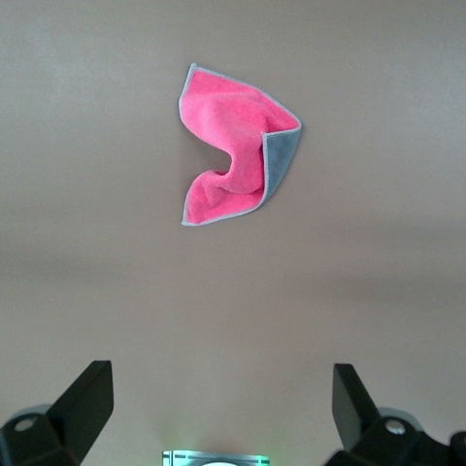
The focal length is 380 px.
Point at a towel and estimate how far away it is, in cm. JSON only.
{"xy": [232, 116], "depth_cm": 50.3}
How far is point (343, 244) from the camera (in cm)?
57.9
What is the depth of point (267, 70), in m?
0.516
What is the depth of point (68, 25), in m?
0.500
